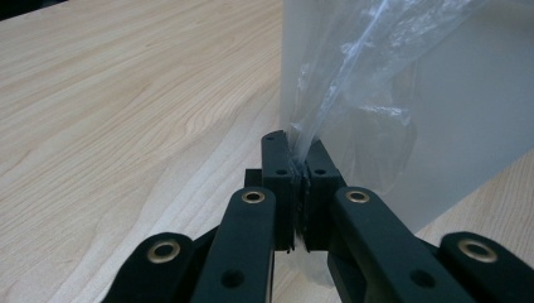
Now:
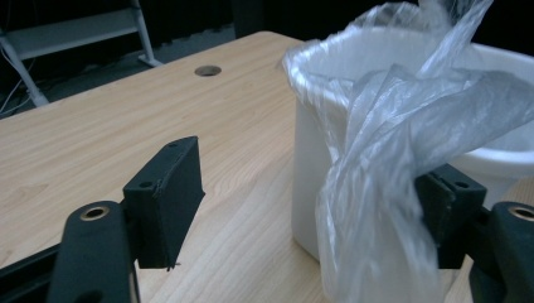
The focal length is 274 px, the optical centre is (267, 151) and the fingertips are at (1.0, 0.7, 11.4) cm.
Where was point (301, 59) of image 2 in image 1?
out of view
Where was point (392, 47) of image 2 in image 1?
out of view
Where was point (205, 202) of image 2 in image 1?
[176, 142]
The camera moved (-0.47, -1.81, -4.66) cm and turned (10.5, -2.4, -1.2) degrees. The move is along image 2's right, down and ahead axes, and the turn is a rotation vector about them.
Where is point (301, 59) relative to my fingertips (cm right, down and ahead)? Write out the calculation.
In image 1: out of view, so can't triangulate
Depth by eye ≈ 14.9 cm
Right of the camera = (x - centre x) · depth / focal length = (301 - 267) · 14.9 / 274 = 1.8 cm
Down from the camera = (y - centre y) · depth / focal length = (59 - 151) · 14.9 / 274 = -5.0 cm
From the fingertips = (right, down, depth) - fingertips = (1.8, -5.0, 14.9) - (1.0, 0.7, 11.4) = (0.8, -5.7, 3.5) cm
If I closed now, would that point be between the fingertips? no
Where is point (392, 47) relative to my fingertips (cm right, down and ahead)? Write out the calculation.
In image 1: out of view, so can't triangulate
Depth by eye ≈ 18.9 cm
Right of the camera = (x - centre x) · depth / focal length = (392 - 267) · 18.9 / 274 = 8.6 cm
Down from the camera = (y - centre y) · depth / focal length = (47 - 151) · 18.9 / 274 = -7.2 cm
From the fingertips = (right, down, depth) - fingertips = (8.6, -7.2, 18.9) - (1.0, 0.7, 11.4) = (7.6, -7.9, 7.5) cm
If I closed now, would that point be between the fingertips? no
